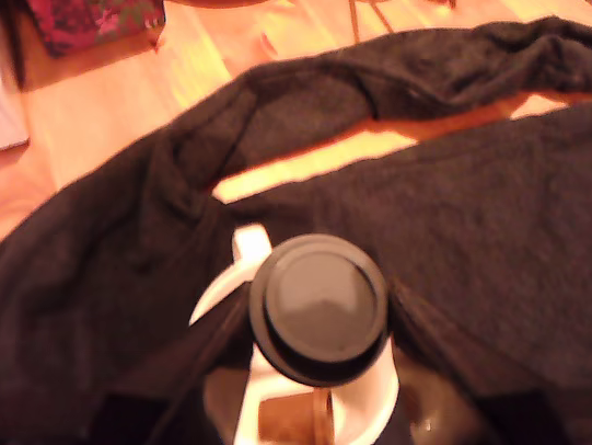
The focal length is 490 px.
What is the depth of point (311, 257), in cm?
11.5
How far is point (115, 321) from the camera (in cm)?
25.7
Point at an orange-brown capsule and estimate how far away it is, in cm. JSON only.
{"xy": [293, 419], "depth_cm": 22.4}
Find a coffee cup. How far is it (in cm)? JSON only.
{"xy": [239, 261], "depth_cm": 22.1}
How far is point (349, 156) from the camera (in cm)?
34.8
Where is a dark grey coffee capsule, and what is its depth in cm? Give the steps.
Position in the image: (317, 305)
Edge pixels: (315, 233), (320, 387)
Size in pixels = √((320 - 315)² + (387 - 233)²) = 154 px
Physical size ≈ 3.4 cm
Depth = focal length · physical size / size in pixels = 490 · 3.4 / 154 = 10.8 cm
